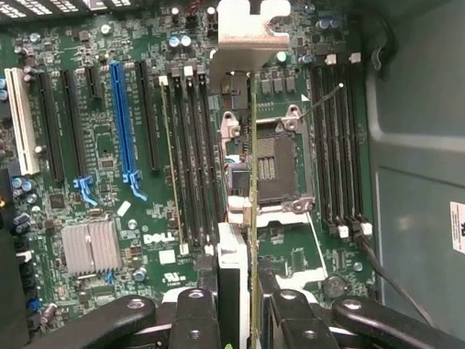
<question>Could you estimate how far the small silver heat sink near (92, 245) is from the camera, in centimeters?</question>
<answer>Maybe 30.2 centimetres.</answer>
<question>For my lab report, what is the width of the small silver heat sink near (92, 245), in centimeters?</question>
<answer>I'd put it at 4.6 centimetres.</answer>
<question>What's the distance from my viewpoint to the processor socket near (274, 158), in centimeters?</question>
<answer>The processor socket near (274, 158) sits about 31.0 centimetres away.</answer>
